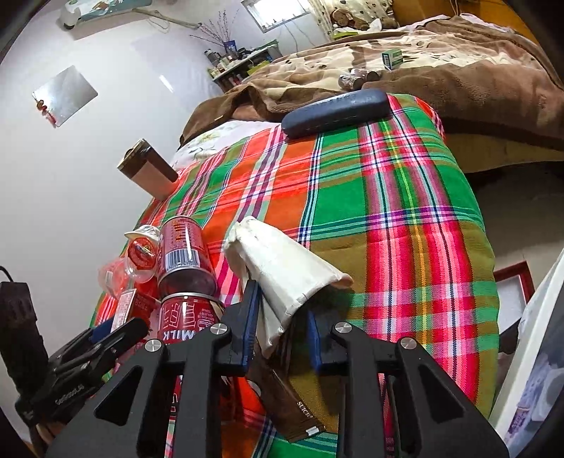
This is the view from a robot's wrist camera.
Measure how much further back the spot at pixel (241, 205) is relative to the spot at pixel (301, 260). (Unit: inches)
5.1
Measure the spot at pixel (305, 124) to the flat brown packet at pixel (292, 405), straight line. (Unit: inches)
11.2
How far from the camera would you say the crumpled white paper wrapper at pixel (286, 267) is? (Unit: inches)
4.2
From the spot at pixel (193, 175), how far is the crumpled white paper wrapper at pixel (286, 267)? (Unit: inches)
14.3
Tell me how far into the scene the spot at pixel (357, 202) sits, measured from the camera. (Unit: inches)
6.2
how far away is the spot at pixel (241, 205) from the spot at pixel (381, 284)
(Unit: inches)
6.8
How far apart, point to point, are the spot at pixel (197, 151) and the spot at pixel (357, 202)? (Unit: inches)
24.5
